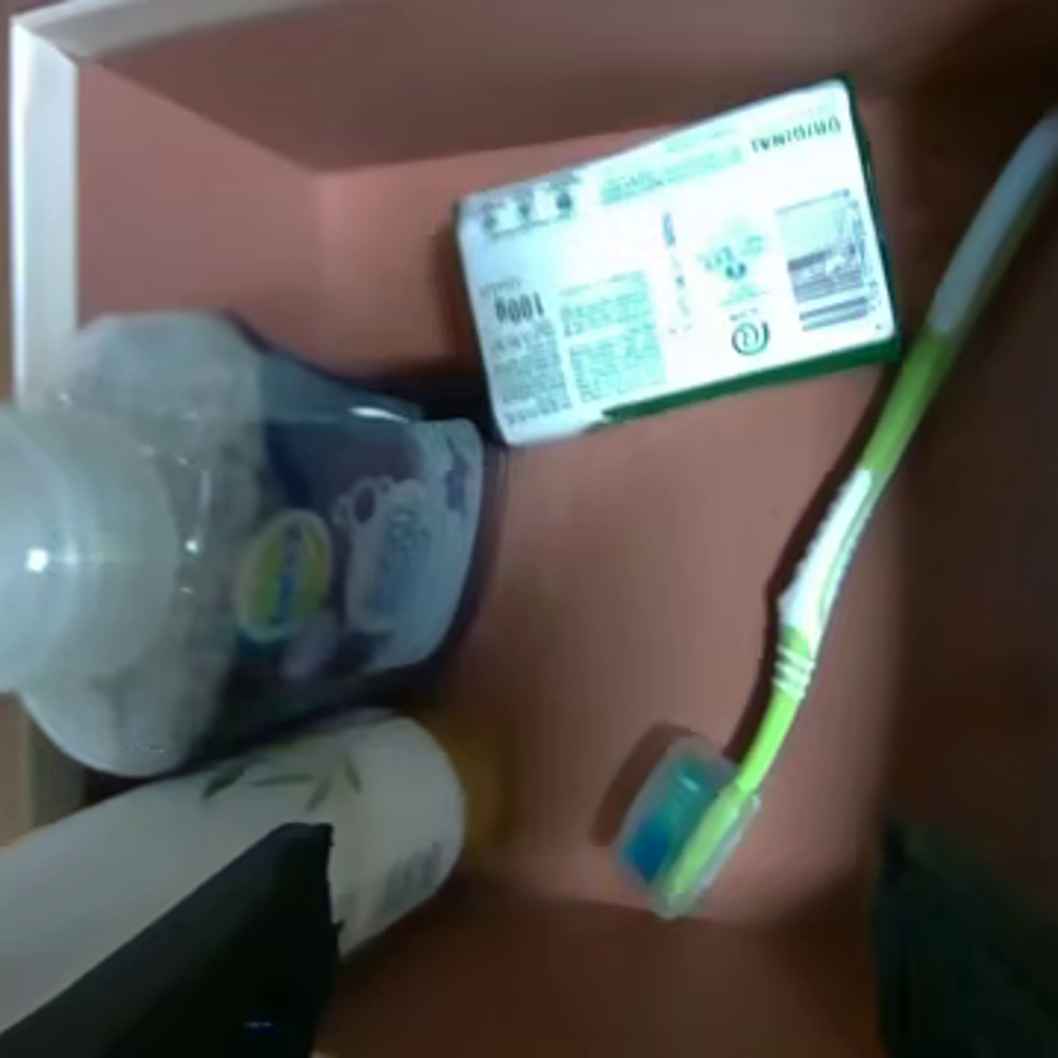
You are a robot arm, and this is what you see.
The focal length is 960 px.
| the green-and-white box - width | 2.1 inches. |
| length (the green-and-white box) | 3.3 inches. |
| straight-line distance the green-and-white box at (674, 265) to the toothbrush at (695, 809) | 4.8 inches. |
